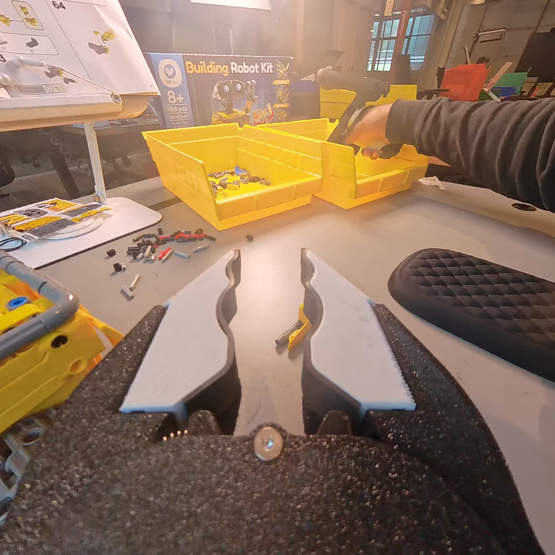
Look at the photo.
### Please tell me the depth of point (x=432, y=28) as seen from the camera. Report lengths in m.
4.970 meters or so.

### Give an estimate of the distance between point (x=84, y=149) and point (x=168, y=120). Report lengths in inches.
Approximately 51.4 inches.

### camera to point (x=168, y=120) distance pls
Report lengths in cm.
56.0 centimeters, roughly.

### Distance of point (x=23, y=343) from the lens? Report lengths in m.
Approximately 0.091 meters.

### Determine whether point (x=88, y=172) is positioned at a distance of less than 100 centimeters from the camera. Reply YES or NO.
NO

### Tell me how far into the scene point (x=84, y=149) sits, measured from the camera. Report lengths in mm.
It's about 1468 millimeters away.

